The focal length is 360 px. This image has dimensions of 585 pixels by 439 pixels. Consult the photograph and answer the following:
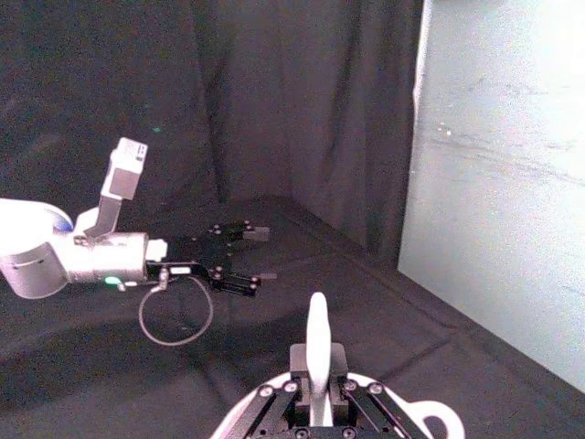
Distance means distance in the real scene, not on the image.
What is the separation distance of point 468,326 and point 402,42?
60.6 cm

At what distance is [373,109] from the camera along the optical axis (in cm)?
84.2

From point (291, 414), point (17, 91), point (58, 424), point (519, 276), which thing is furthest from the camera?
point (519, 276)

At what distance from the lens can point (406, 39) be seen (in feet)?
2.54

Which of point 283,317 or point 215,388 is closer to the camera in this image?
point 215,388

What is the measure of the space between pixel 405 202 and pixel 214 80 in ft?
1.77

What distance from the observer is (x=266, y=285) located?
57.3 centimetres

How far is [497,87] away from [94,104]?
30.43 inches

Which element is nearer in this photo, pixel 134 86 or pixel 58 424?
pixel 58 424

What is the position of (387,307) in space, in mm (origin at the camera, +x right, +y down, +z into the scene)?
(138, 127, 523)

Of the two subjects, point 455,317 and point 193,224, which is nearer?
point 455,317

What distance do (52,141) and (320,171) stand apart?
0.58m

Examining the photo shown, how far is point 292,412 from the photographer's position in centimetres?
12.1

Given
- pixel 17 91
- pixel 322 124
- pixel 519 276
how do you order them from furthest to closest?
pixel 322 124 > pixel 519 276 > pixel 17 91

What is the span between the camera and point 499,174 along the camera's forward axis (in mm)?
713

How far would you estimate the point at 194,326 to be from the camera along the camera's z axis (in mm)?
483

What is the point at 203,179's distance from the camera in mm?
830

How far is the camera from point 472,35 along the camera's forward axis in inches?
27.55

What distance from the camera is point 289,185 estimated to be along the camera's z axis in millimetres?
918

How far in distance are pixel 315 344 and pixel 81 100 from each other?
2.390ft

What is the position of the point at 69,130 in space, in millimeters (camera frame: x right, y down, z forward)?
(-430, -174, 691)

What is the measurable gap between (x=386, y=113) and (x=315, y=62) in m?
0.20

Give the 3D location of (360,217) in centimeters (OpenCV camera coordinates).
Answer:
(18.3, -0.8, 96.3)
